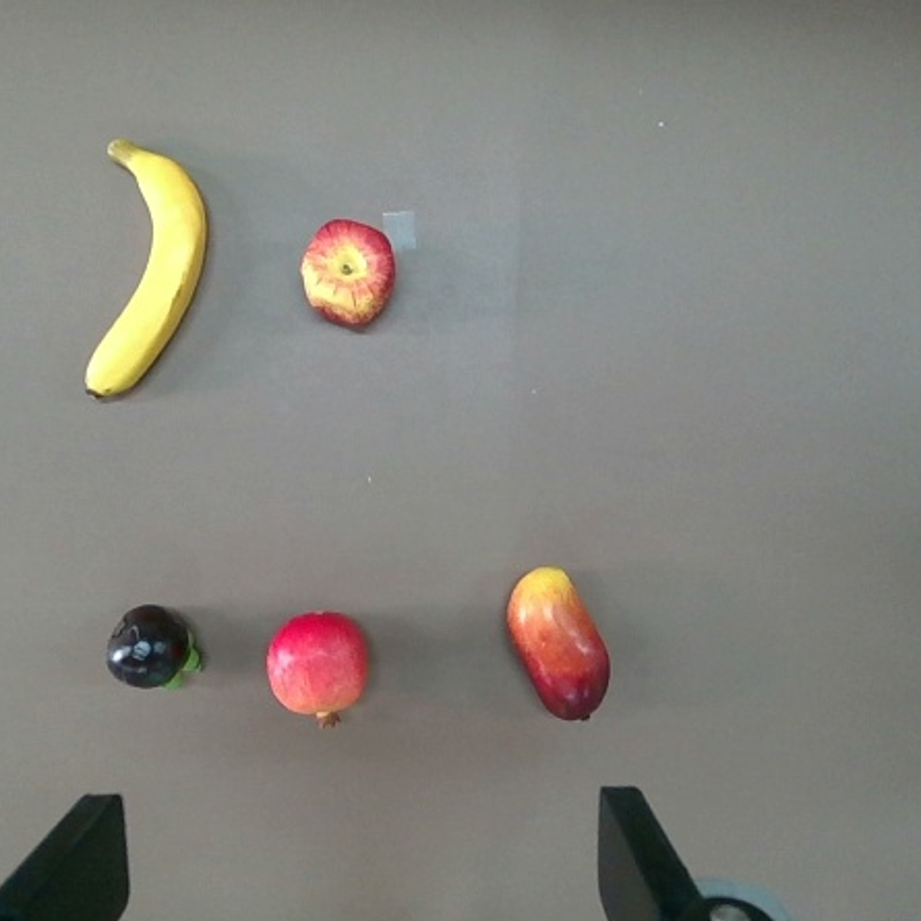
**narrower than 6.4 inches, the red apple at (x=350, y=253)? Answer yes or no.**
Yes

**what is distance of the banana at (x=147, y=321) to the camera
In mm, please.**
I'd say 592 millimetres.

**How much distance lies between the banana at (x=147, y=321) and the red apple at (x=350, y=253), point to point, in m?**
Best guess: 0.161 metres.

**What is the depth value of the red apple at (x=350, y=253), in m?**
Somewhere near 0.563 metres.

